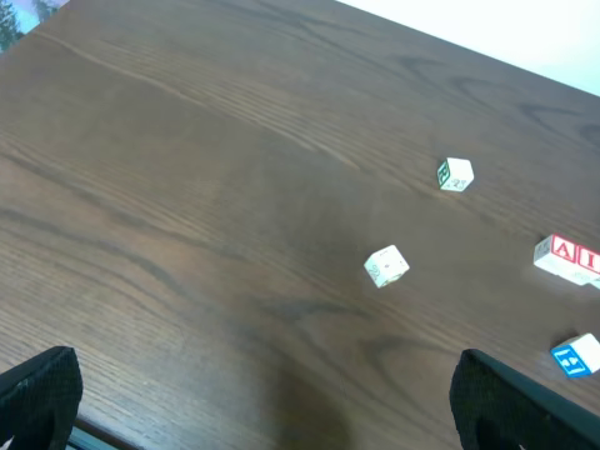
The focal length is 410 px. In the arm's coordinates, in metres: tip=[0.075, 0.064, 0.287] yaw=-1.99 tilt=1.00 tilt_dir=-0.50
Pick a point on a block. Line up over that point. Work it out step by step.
Block: at (580, 355)
Spot straight below the gripper: (218, 438)
Offset right in the image ~ 0.349 m
Offset up in the image ~ 0.074 m
Image right, in the arm's axes = (cos(yaw), sin(yaw)) = (cos(-1.99), sin(-1.99)) = (-0.407, -0.913)
Image up, in the arm's axes = (-sin(yaw), cos(yaw)) = (0.913, -0.407)
Move = offset right * image right + offset up * image up = 0.349 * (-0.407, -0.913) + 0.074 * (0.913, -0.407) = (-0.074, -0.349) m
Goal = tip + move = (0.075, 0.064) + (-0.074, -0.349) = (0.001, -0.285) m
Distance to move = sqrt((-0.074)**2 + (-0.349)**2) = 0.357 m
Lined up to begin with (within 0.02 m)? 0.357 >= 0.02, so no
